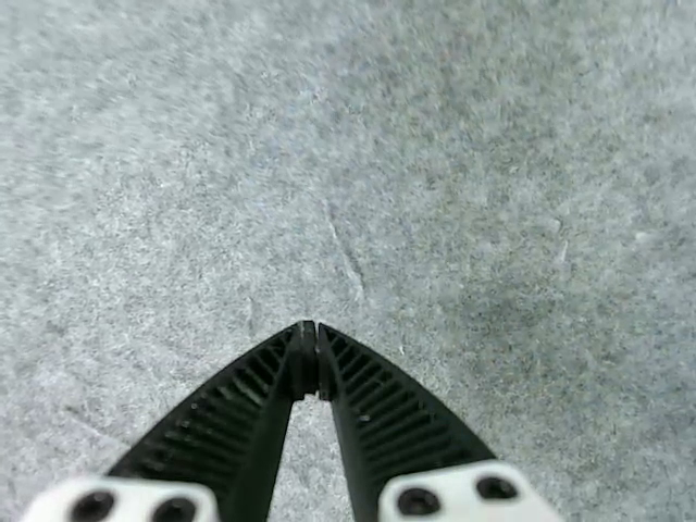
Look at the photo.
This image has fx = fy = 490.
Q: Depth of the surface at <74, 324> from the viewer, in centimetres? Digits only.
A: 21.1
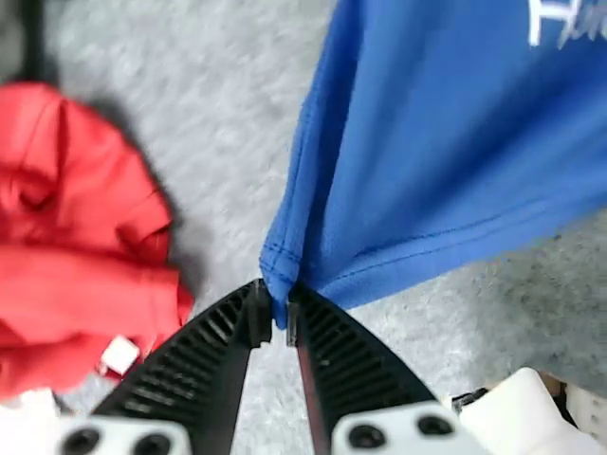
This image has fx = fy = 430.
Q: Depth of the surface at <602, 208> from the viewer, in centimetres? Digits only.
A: 17.6
